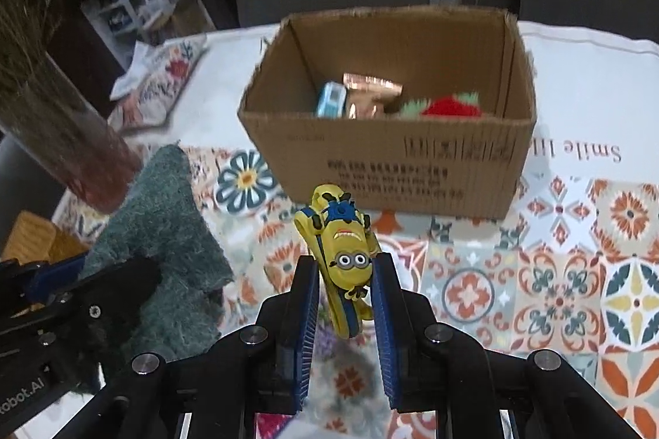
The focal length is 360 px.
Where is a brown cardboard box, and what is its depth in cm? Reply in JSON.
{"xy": [446, 166], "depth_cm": 27.6}
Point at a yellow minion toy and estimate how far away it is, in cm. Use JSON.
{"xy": [335, 232], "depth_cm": 11.5}
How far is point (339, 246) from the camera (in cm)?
11.1
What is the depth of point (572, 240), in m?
0.30
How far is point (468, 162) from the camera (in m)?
0.27
